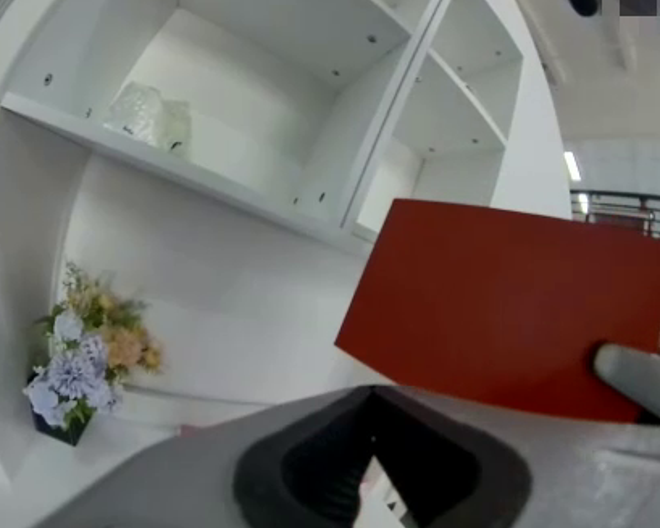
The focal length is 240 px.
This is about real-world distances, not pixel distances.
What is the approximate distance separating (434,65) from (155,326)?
66.7 cm

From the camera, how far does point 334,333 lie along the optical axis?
589mm

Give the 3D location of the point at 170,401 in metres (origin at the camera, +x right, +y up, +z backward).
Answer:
(-0.349, -0.289, -0.443)

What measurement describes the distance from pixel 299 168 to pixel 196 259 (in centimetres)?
26.3

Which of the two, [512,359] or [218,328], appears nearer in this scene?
[512,359]

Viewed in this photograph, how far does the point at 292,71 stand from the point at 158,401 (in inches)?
28.77

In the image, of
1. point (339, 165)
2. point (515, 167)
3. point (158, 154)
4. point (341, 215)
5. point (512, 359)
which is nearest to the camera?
point (512, 359)

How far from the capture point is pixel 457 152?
48.9 cm

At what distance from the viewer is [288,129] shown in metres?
0.447

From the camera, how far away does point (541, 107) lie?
891 mm

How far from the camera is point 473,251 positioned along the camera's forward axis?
0.529 feet

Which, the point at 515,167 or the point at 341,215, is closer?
the point at 341,215

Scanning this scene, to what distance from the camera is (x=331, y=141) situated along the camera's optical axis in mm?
381

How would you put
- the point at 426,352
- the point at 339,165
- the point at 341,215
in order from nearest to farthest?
the point at 426,352 → the point at 341,215 → the point at 339,165

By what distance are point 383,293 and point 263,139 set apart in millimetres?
391

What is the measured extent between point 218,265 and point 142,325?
0.624 feet

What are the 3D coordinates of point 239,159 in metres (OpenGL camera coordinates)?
(-0.170, 0.193, -0.426)

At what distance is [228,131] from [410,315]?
441mm

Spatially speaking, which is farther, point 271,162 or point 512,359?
point 271,162

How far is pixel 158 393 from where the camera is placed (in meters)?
0.438

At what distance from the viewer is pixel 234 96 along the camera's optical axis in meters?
0.395

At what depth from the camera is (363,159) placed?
0.908 feet

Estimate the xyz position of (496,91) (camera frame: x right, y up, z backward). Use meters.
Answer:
(0.387, 0.424, -0.433)
